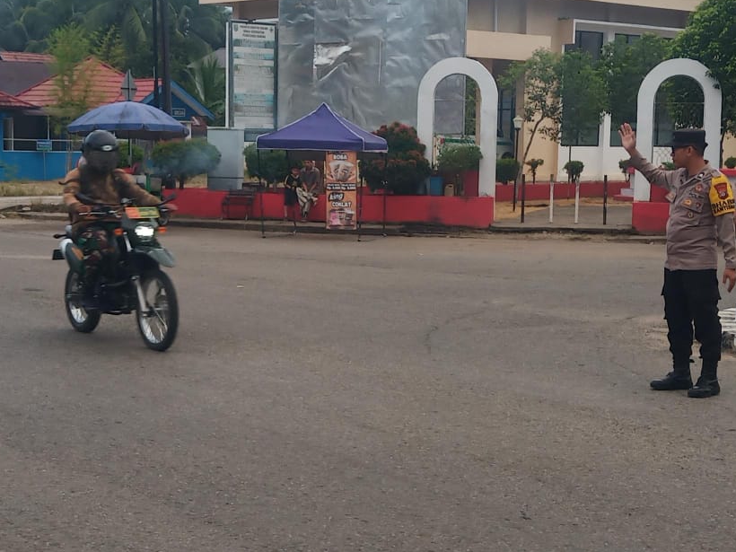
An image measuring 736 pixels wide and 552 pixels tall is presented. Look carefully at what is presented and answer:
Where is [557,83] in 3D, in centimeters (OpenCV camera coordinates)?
(459, -464, 3081)

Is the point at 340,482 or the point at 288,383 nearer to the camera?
the point at 340,482

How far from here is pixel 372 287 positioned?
14884 mm

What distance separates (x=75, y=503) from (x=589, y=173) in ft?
124

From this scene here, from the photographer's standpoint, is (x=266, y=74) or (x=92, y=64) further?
(x=92, y=64)

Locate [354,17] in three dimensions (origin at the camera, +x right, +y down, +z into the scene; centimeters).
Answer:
(-33, -663, 3271)

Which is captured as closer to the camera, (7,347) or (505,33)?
(7,347)

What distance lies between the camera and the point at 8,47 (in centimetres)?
7765

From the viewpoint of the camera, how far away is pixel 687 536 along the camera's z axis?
539 cm

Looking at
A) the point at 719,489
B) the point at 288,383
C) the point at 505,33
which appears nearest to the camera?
the point at 719,489

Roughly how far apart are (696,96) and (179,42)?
31.3 meters

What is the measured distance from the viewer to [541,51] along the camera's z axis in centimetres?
3201

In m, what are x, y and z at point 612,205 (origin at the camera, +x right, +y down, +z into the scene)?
(6.29, -1.83, 32.81)

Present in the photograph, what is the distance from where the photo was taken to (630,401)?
8317 mm

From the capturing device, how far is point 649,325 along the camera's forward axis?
39.9 ft

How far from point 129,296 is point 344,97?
2321 cm

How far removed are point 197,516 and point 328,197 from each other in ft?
63.4

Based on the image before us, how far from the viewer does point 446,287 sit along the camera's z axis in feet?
49.5

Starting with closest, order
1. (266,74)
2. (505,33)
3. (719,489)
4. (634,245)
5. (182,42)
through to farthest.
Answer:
(719,489), (634,245), (266,74), (505,33), (182,42)

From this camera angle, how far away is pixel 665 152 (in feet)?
120

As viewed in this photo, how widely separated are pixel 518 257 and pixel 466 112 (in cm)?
1647

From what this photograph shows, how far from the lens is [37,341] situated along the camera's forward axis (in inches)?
412

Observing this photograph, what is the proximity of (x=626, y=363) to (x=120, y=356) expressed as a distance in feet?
12.8
